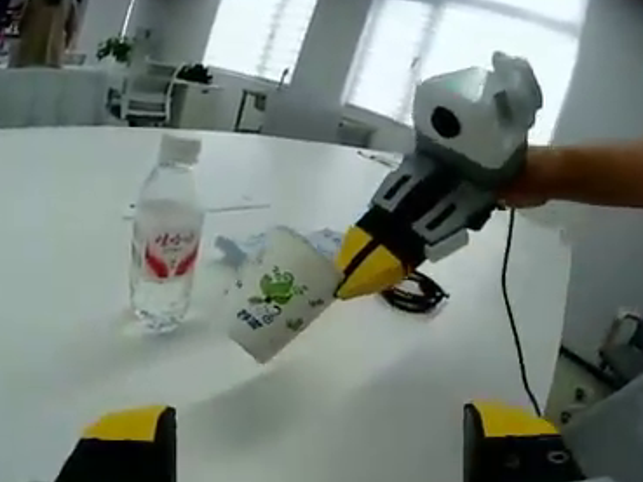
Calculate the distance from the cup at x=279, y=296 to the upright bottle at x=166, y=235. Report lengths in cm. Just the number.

10.7

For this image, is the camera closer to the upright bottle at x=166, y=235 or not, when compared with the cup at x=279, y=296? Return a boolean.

False

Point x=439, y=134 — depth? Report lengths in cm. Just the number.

23.0

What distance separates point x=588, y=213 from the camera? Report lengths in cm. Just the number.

192.9

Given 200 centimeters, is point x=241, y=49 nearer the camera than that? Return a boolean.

False

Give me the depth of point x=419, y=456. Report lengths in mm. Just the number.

262

